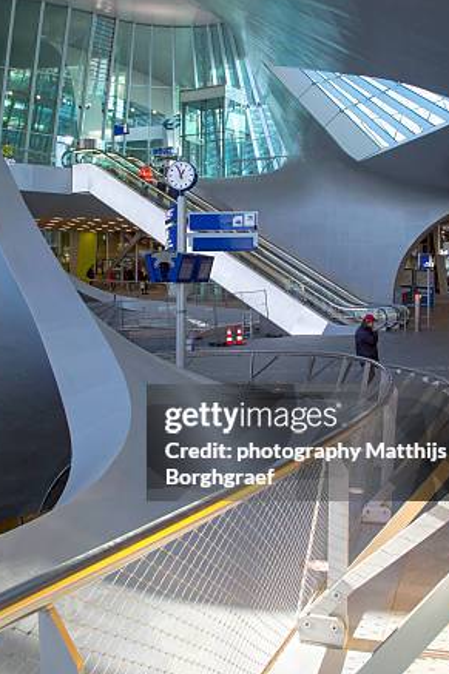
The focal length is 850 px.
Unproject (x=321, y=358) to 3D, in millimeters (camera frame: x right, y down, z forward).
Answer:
(1539, 338, 13509)

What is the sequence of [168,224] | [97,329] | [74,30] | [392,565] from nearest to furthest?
[392,565], [97,329], [168,224], [74,30]

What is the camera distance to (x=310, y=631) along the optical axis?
3839 mm

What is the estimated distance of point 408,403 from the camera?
858cm

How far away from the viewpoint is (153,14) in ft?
125

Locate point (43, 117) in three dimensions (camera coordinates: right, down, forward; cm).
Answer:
(-851, -1031, 3942)

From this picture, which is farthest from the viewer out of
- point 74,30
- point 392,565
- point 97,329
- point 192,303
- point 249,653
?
point 74,30

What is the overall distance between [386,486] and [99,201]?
29812mm

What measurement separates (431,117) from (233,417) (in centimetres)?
1987

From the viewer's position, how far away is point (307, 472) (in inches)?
180

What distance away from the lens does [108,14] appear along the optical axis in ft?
127

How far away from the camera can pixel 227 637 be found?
12.8 ft

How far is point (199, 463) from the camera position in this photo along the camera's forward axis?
9.60 m

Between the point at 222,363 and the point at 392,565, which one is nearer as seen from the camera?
the point at 392,565

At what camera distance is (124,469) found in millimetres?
8598

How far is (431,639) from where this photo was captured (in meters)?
2.70

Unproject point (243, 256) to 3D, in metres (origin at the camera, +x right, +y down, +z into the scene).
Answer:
(0.56, -2.44, 25.70)

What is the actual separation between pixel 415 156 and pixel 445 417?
23836 millimetres

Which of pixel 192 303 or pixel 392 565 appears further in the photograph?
pixel 192 303

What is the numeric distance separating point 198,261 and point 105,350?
4.08 meters

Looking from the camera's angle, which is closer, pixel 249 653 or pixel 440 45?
pixel 249 653

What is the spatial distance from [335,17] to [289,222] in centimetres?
2037

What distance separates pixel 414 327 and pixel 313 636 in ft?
78.7
